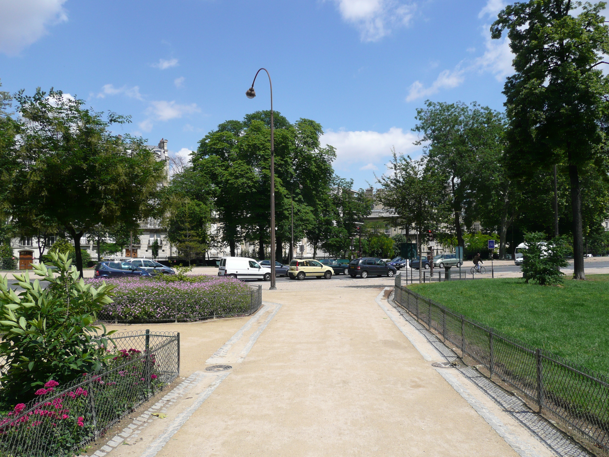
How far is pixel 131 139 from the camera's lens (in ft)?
69.9

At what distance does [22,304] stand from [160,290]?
8570 mm

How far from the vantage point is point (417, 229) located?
88.3 ft

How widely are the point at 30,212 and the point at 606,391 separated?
67.2 feet

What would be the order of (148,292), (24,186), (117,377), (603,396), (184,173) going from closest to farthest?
(603,396) < (117,377) < (148,292) < (24,186) < (184,173)

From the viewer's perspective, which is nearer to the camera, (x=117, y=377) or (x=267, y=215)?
(x=117, y=377)

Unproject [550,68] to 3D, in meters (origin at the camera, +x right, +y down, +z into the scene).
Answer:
(12.71, -8.28, 22.72)

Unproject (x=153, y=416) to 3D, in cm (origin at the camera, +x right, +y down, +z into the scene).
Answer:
(-187, 232, 542)

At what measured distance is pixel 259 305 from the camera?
16031 mm

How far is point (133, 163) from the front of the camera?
766 inches

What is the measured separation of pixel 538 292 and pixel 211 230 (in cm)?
5795

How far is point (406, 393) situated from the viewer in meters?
6.17

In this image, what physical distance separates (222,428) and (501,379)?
4.35 m

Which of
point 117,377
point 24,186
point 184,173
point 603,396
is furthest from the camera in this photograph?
point 184,173

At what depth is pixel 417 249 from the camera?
28516 mm

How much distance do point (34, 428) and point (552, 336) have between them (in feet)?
29.6

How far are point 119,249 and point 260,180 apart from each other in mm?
44058

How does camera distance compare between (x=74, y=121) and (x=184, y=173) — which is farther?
(x=184, y=173)

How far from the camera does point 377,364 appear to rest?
785cm

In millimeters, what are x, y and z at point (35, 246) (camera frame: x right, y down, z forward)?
(-42416, 2897, 69312)

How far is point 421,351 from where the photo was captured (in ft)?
29.4

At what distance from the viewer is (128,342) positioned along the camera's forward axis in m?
8.30

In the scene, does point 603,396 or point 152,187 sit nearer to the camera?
point 603,396
